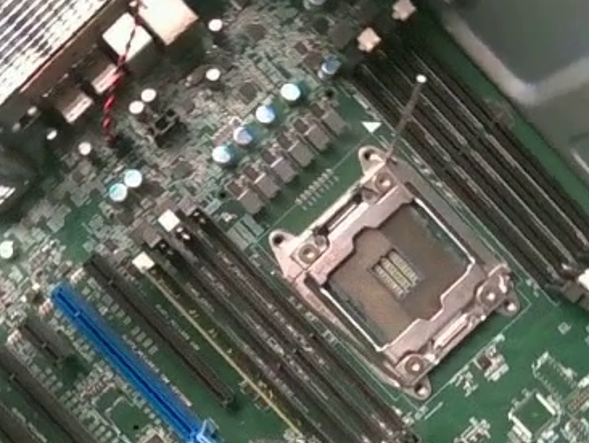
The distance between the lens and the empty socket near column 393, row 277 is 11.5 inches.
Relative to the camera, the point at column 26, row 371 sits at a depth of 10.9 inches.
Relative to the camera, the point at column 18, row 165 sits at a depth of 10.5 inches.
